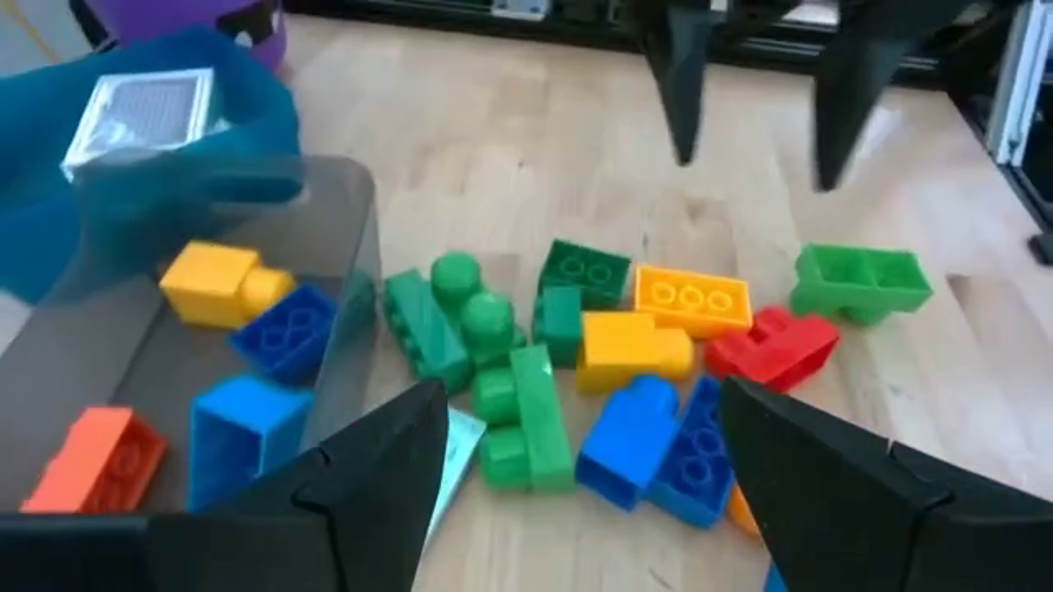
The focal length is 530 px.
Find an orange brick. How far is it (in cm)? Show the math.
Location: (99, 456)
Edge pixels: (60, 449), (140, 501)
Size in the image = √((140 - 60)² + (501 - 449)²) = 95 px
Real size ≈ 3.8 cm
Depth = focal length × real size / size in the image = 530 × 3.8 / 95 = 21.2 cm
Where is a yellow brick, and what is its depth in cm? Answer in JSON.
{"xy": [222, 280], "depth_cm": 27.1}
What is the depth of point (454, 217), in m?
0.36
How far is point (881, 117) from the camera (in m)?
0.47
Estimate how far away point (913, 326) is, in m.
0.32
